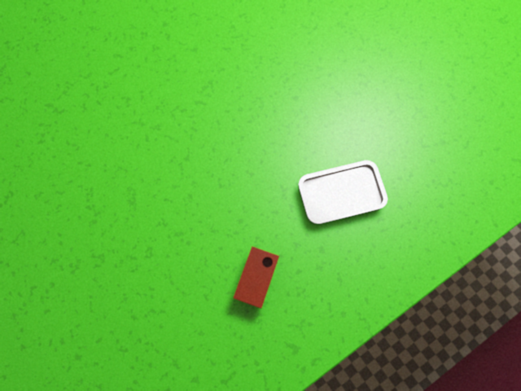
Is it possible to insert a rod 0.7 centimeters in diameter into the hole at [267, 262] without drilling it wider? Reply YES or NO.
YES.

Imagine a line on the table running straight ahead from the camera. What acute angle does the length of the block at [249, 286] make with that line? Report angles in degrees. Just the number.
20

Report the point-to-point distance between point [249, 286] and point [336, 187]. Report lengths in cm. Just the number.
18.9

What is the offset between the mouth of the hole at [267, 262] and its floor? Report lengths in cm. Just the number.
1.9

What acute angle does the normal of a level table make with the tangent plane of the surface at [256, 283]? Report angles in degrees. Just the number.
90

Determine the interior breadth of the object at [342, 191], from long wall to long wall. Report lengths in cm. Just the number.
6.2

